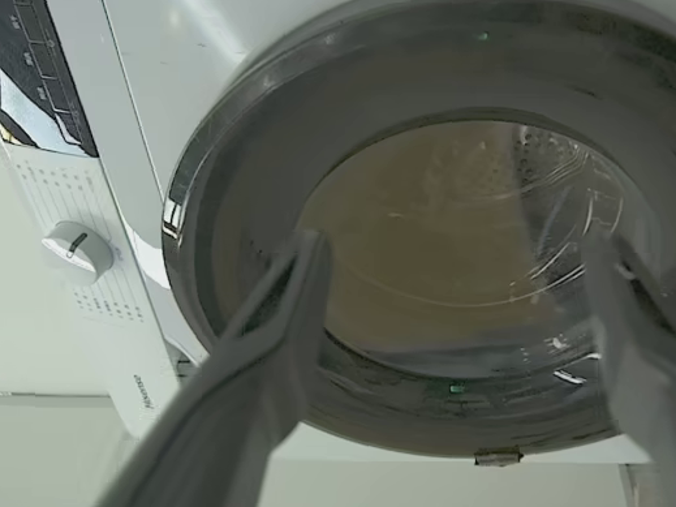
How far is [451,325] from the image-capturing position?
0.631 meters

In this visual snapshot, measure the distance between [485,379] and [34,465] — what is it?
136.2cm

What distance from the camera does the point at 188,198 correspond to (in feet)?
1.511

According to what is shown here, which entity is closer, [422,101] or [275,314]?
[275,314]

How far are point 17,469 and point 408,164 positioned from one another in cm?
149.2

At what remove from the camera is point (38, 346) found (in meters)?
1.649

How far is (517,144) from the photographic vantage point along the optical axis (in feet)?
1.580

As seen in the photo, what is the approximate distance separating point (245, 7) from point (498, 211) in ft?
0.851

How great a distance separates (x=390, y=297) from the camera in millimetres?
610

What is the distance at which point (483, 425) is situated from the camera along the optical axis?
64.4 cm

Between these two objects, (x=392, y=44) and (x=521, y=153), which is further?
(x=521, y=153)

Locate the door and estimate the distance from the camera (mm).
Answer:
(479, 223), 546 mm

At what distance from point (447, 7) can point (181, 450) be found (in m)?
0.320

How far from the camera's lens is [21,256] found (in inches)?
56.59

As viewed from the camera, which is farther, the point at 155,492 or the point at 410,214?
the point at 410,214

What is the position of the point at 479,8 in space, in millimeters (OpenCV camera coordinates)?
(76, -134, 340)

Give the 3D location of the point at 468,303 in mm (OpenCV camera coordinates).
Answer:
(124, 48, 617)

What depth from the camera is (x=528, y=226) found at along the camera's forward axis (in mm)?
544
